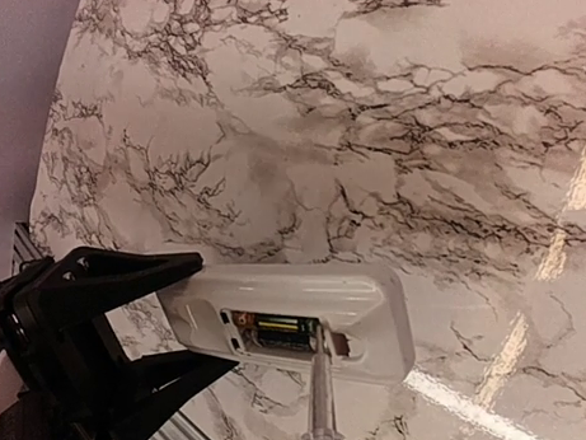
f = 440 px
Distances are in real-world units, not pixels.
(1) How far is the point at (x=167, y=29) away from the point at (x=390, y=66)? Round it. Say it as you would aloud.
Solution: Twenty-five centimetres.
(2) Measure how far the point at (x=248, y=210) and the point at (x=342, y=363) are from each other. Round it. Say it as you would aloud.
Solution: Nineteen centimetres.
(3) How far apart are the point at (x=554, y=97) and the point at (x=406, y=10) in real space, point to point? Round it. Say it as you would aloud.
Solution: Eleven centimetres.
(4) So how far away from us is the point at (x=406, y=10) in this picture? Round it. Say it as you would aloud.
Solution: Twenty-five centimetres.
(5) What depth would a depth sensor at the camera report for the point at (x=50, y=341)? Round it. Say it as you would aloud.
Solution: Seventeen centimetres.
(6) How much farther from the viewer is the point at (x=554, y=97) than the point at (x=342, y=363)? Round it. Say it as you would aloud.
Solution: Four centimetres.
